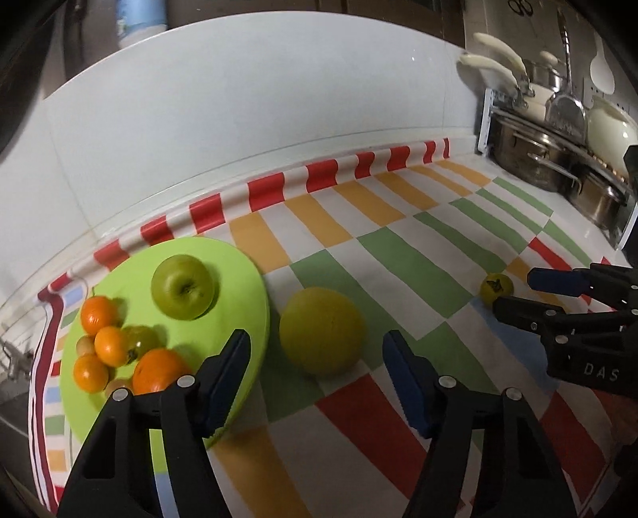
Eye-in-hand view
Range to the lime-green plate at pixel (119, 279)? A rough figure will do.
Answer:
About 20 cm from the camera.
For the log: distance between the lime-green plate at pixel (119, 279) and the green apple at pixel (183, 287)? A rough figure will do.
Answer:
It comes to 13 cm.
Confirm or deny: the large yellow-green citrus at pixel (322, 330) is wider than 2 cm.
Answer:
yes
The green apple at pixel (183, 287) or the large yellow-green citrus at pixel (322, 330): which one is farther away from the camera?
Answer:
The farther one is the green apple.
